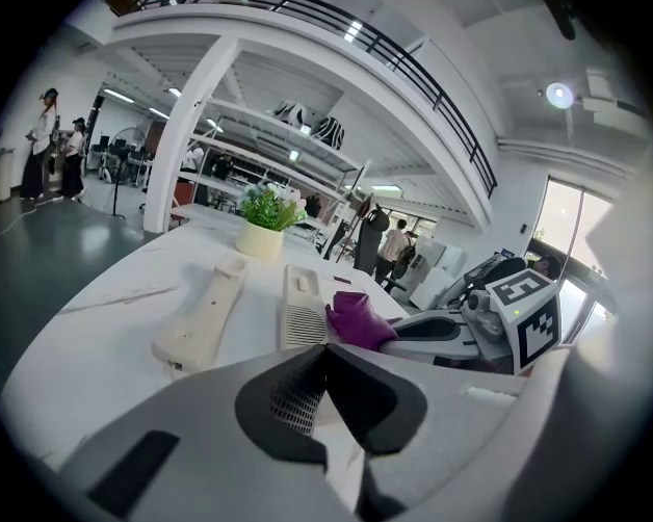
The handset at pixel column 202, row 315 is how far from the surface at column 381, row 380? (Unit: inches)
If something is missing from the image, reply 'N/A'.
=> 7.4 inches
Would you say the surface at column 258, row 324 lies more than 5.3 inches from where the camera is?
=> yep
